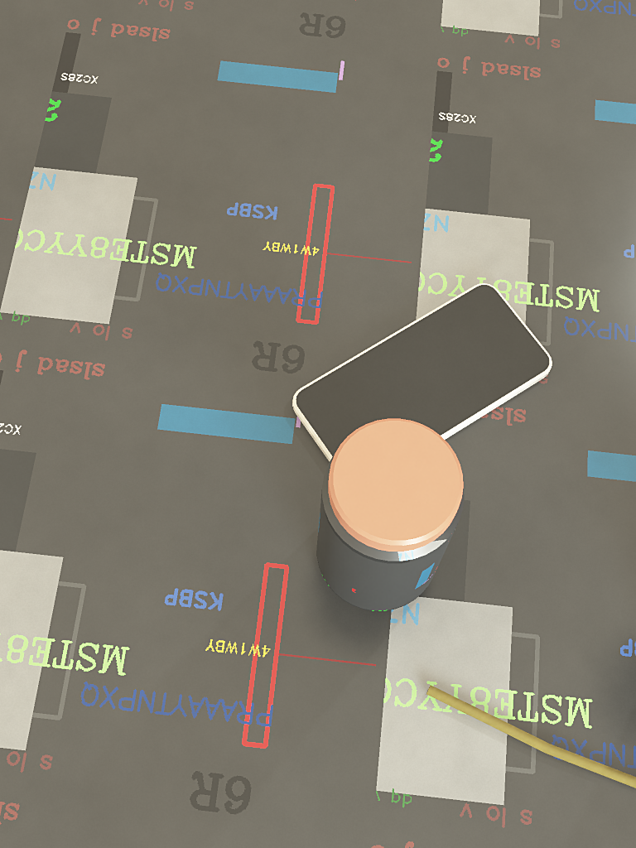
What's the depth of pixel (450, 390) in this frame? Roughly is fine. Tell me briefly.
That's 74 centimeters.
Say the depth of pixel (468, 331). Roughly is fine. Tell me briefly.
76 centimeters.
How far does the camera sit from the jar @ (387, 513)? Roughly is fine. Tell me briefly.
Its depth is about 58 centimeters.
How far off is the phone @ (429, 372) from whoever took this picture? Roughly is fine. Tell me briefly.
The phone @ (429, 372) sits about 75 centimeters away.
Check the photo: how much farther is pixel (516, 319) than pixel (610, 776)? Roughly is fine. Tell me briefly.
by 10 centimeters
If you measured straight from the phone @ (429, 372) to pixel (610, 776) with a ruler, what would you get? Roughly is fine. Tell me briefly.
Approximately 27 centimeters.
